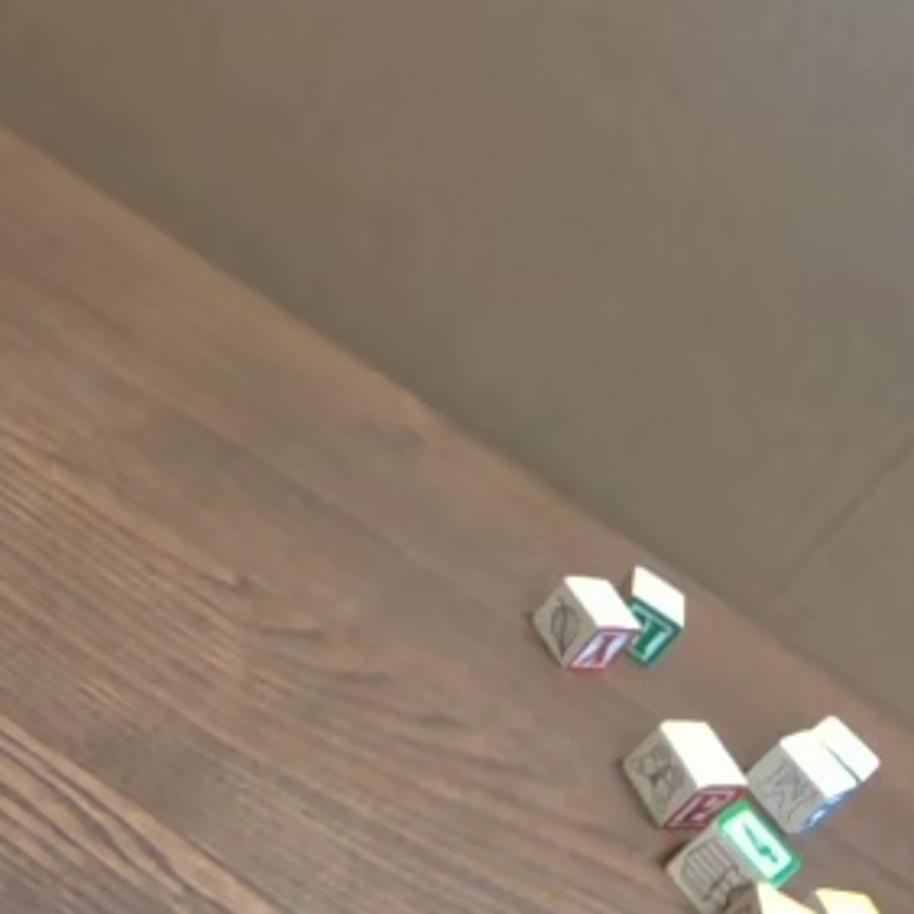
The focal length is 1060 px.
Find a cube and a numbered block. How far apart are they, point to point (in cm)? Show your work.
Cube: at (682, 773), depth ≈ 41.2 cm
Numbered block: at (591, 627), depth ≈ 46.7 cm
Difference across the image ≈ 5.3 cm
Depth difference = 46.7 - 41.2 = 5.5 cm
Total distance = sqrt(difference across the image^2 + depth difference^2) = sqrt(5.3^2 + 5.5^2) = 7.6 cm
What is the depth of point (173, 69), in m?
0.65
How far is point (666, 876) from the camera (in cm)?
39.5
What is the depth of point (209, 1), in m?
0.62
